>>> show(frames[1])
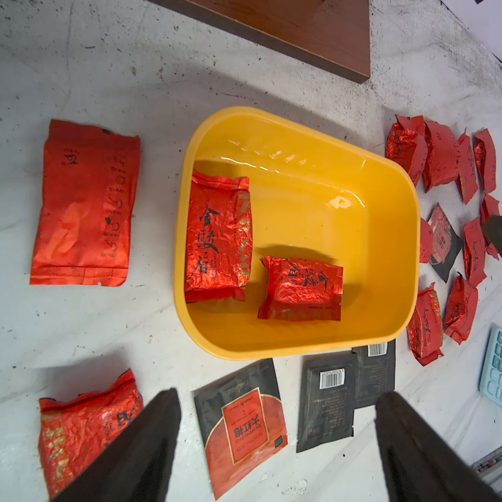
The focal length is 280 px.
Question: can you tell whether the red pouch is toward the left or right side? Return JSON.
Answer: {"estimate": "left"}

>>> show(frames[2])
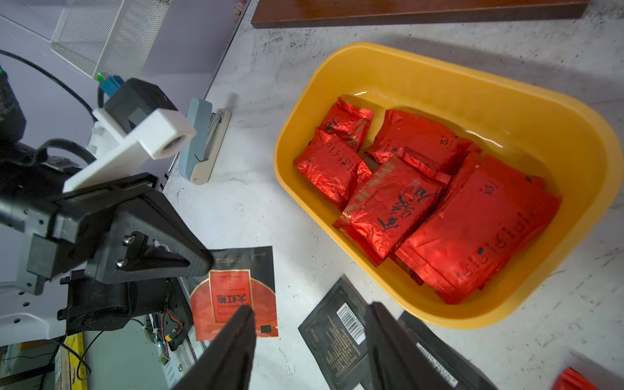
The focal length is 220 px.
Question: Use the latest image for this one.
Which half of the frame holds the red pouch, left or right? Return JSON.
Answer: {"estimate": "right"}

